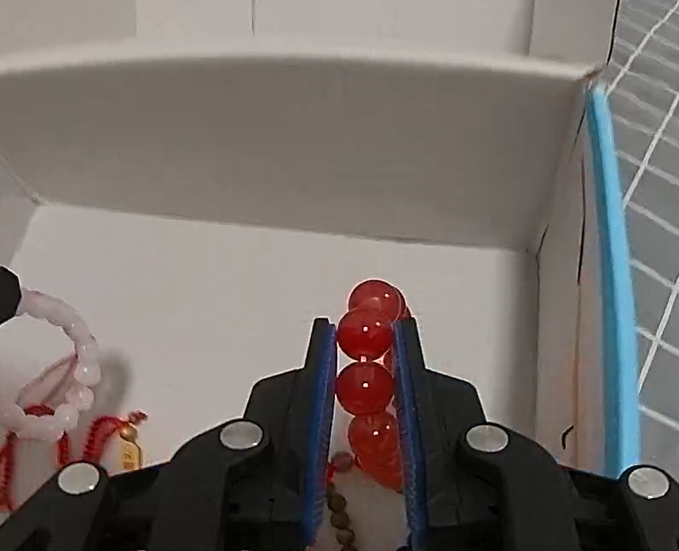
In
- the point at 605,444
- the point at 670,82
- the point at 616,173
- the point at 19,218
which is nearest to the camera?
the point at 605,444

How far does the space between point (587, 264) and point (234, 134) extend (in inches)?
6.18

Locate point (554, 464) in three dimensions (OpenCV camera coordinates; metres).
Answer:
(0.033, 0.030, 0.073)

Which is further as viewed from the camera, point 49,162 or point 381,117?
point 49,162

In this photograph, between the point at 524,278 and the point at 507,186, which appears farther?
the point at 524,278

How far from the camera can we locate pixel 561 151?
19.2cm

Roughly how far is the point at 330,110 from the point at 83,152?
0.151m

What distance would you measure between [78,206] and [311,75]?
0.210m

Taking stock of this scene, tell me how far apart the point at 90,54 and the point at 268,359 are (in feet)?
0.545

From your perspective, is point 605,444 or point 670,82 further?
point 670,82

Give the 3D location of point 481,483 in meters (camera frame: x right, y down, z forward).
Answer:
(0.022, 0.033, 0.076)

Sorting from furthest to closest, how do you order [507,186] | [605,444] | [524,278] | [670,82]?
1. [670,82]
2. [524,278]
3. [507,186]
4. [605,444]

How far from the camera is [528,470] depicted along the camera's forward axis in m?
0.073

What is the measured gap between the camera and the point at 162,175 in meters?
0.265

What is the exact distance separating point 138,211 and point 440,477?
0.899 feet

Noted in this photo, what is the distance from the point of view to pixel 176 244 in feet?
0.961

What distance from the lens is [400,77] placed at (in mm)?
179

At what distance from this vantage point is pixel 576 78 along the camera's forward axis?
6.33 inches

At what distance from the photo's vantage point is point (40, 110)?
232mm

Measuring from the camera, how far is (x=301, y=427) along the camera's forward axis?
8.8 centimetres

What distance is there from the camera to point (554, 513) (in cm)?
6.3

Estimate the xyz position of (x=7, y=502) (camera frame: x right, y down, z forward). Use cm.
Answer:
(-18.3, 13.2, 22.9)

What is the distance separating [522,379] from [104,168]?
245mm
